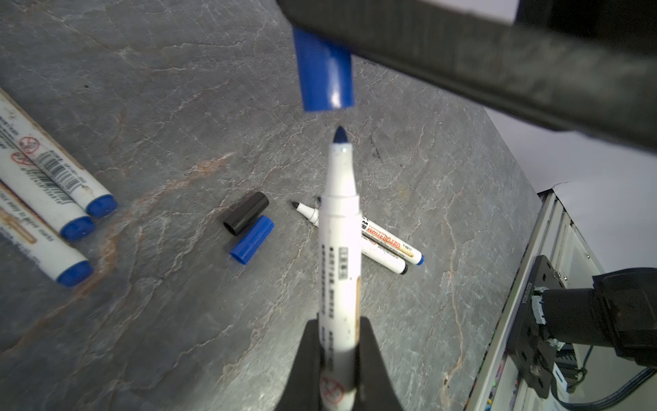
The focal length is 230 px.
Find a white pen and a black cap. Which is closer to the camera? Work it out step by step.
White pen: pixel (340, 214), depth ≈ 5.9 cm
Black cap: pixel (254, 206), depth ≈ 17.3 cm
Comparison: 5.9 < 17.3
Closer: white pen
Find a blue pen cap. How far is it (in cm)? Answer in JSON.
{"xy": [78, 228], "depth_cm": 12.5}
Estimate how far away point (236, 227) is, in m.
0.161
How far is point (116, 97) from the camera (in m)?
0.162
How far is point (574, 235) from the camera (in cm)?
49.5
